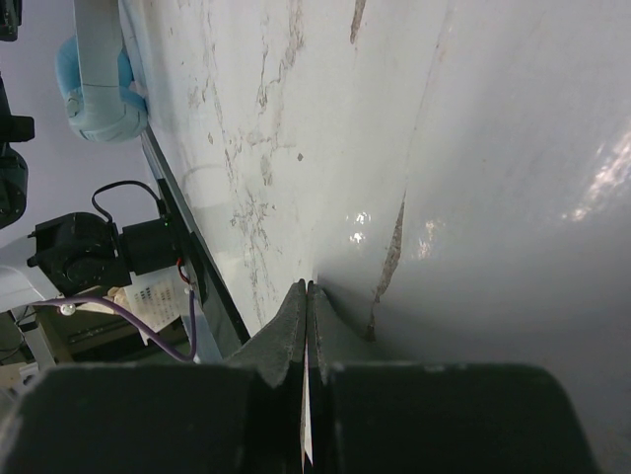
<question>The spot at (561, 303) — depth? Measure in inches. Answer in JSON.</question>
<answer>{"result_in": 2.4}</answer>
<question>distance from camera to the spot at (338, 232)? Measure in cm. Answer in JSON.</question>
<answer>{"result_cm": 12.4}</answer>
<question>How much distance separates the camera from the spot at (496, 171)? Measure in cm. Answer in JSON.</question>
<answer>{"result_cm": 6.6}</answer>
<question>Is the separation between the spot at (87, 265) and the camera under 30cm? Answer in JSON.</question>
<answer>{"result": false}</answer>
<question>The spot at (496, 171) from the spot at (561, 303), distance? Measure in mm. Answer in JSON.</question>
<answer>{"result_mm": 24}</answer>
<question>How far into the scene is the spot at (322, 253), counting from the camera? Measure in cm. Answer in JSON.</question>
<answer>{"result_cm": 13.8}</answer>
